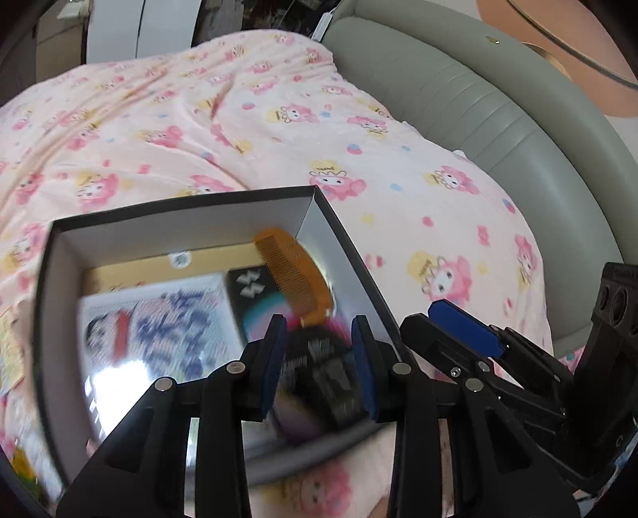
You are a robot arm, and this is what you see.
To reach the grey padded headboard at <499, 120>, the orange comb would have to move horizontally in the image, toward the right.
Compared with the grey padded headboard at <499, 120>, the tan flat box at <132, 271> is, in distance from the camera, closer.
The photo shows the grey padded headboard at <499, 120>, relative to the glossy printed packet, on the right.
Left/right direction to push the orange comb to the tan flat box at <132, 271>: left.
